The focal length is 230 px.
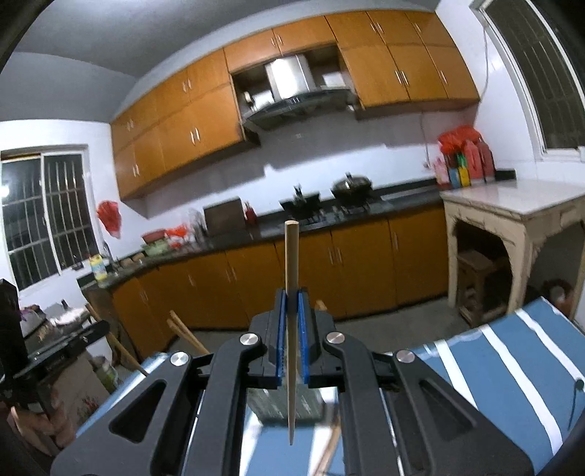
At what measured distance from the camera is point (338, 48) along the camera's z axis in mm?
1264

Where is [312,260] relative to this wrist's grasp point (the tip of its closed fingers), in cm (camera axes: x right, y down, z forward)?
(13.2, 11.5, 134.3)

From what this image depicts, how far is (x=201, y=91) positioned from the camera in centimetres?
150.6

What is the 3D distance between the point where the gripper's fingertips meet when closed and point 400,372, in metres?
0.08

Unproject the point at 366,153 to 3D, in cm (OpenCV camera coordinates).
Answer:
(63.5, -71.6, 175.0)

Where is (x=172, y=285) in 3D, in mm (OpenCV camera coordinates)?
(-1065, 423, 1771)

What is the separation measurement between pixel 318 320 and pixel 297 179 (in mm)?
1901

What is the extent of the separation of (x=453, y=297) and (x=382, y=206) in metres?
0.83

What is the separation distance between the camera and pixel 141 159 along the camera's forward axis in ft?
5.82

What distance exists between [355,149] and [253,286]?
1386 mm

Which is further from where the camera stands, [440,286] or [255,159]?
[255,159]

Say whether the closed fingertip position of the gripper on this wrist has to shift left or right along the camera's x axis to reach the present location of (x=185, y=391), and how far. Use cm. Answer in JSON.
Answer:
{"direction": "left", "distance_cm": 3.5}

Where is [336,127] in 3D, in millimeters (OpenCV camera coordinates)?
(378, -946, 1750)

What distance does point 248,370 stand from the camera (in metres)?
0.07

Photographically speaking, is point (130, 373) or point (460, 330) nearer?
point (460, 330)

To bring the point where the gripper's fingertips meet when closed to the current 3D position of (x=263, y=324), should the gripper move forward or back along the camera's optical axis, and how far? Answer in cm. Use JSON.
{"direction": "back", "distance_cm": 3.8}

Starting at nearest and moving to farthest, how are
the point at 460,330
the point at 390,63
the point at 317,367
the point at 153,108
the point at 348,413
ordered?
the point at 348,413 < the point at 317,367 < the point at 460,330 < the point at 390,63 < the point at 153,108

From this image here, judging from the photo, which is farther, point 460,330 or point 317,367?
point 460,330

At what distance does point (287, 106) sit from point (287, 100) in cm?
4.4

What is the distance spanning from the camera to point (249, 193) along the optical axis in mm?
2028

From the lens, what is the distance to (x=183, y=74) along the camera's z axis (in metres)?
1.48

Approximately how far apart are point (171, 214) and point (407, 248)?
90.96 inches

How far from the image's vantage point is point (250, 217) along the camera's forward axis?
200.5 centimetres

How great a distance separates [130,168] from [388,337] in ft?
8.97

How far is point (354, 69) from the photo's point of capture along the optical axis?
4.193 ft

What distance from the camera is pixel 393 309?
1.50 m

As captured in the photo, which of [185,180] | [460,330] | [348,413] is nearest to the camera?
[348,413]
